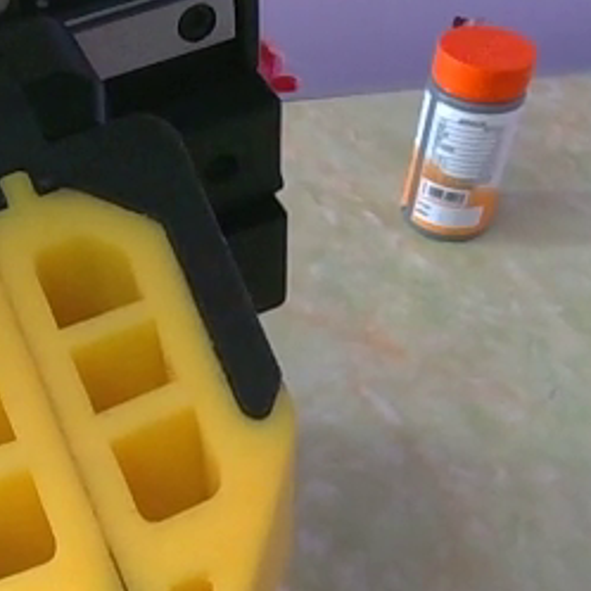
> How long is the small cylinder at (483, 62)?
Estimated 11.7 cm.
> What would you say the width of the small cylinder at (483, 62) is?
5.0 cm
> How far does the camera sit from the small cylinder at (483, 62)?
It's 47.4 cm away.
